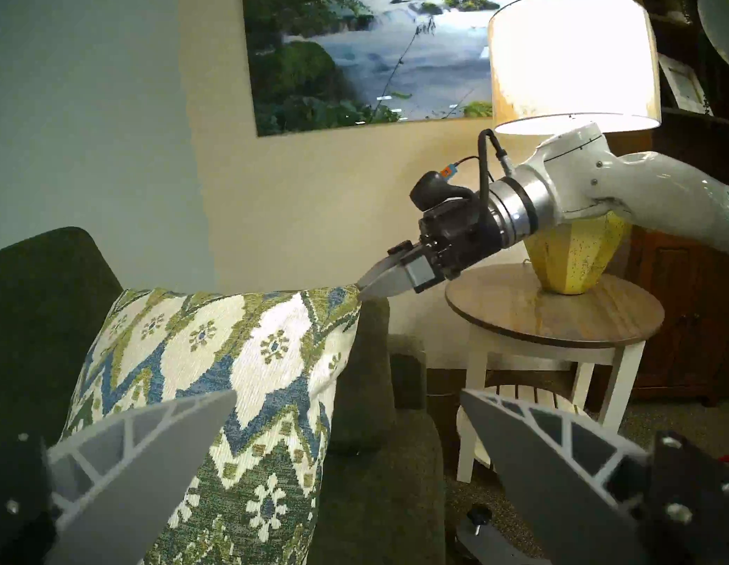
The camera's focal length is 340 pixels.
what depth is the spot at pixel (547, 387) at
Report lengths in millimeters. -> It's roughly 1423 mm from the lens.
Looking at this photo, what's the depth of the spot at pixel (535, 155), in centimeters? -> I'd say 38.6 cm.
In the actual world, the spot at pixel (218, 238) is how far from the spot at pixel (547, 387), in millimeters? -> Best guess: 1679 mm.
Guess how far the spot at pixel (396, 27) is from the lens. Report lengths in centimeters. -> 123.3 cm or so.
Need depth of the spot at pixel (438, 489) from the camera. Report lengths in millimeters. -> 525 mm, roughly.
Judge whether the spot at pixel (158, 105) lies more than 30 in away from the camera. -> Yes.
